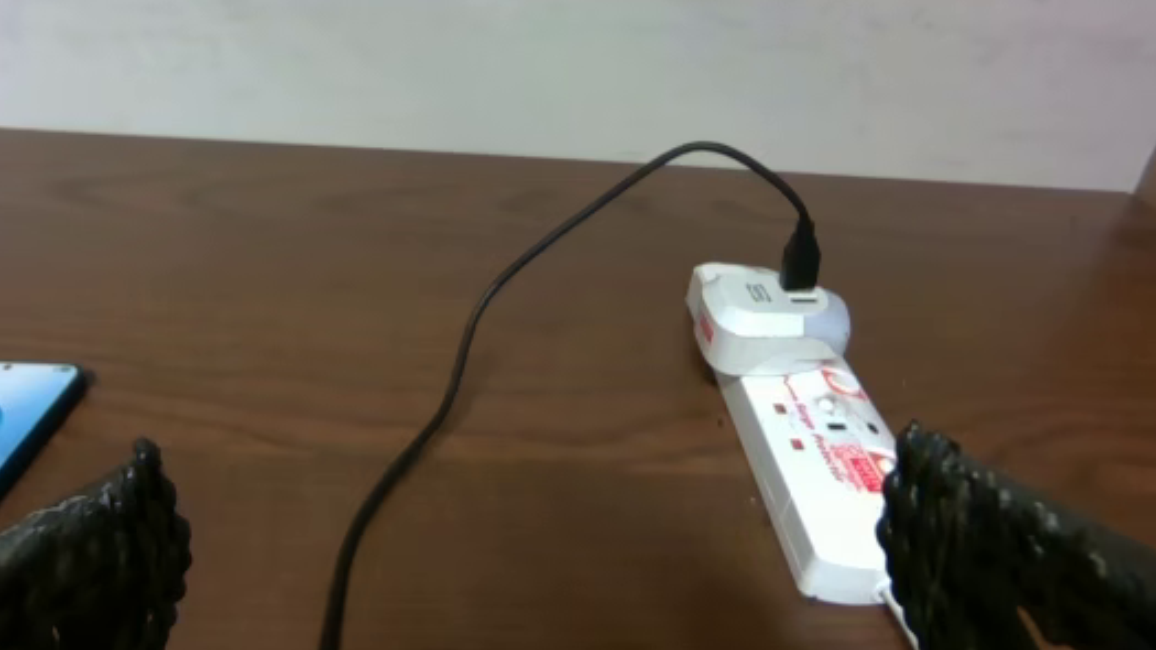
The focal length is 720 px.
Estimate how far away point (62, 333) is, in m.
0.386
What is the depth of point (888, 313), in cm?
44.7
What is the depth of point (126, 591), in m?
0.083
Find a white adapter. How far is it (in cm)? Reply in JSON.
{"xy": [771, 331], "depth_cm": 33.1}
